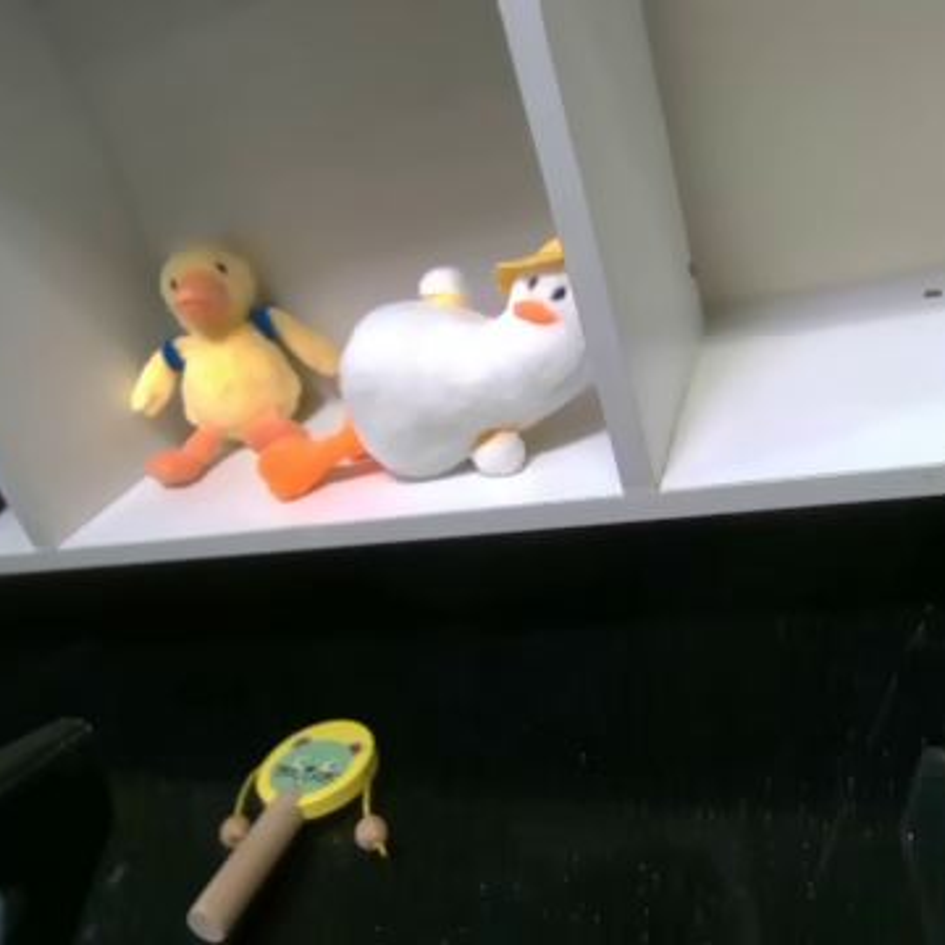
I need to center on the small yellow rattle drum at <300, 791>. Shift left or right?
left
How deep is the small yellow rattle drum at <300, 791> relative to the fingertips, in the gripper's pointing direction in meters? Number only.
0.163
